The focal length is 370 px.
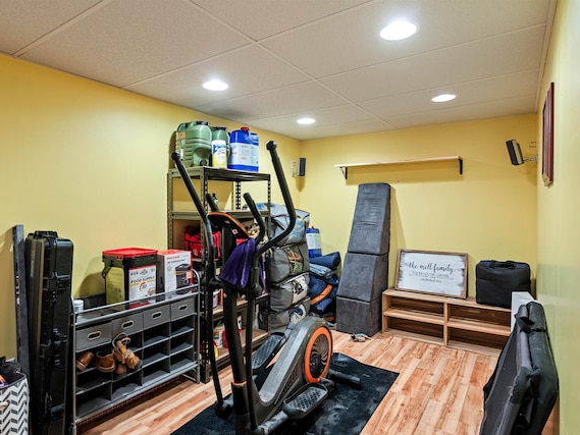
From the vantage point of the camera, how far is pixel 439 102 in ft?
10.2

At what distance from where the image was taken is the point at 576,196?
3.43 ft

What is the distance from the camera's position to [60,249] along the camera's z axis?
197 cm

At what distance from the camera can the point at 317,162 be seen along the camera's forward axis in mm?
4800

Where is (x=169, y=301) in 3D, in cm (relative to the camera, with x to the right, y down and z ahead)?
(-86, 59, 259)

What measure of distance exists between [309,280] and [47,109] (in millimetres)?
2885

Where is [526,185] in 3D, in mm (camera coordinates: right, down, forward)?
(2263, -302, 3554)

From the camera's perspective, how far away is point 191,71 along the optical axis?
2364 millimetres

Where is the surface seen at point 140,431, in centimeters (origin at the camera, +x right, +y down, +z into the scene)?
(-91, 130, 221)

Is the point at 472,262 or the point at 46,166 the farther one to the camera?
the point at 472,262

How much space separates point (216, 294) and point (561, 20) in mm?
2820

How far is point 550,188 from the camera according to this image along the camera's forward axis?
5.85 ft

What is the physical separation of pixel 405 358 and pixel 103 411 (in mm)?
2473

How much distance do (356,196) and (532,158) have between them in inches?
71.5

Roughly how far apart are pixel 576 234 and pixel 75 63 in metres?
2.60

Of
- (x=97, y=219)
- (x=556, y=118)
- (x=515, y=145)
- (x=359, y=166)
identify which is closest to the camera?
(x=556, y=118)

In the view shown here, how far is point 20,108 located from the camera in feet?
7.11

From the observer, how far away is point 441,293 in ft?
12.6

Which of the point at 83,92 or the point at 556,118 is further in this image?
the point at 83,92

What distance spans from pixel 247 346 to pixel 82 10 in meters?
1.72

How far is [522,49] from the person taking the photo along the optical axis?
2.05 metres

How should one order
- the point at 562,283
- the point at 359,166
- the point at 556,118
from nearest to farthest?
the point at 562,283 < the point at 556,118 < the point at 359,166

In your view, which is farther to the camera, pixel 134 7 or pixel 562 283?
pixel 134 7
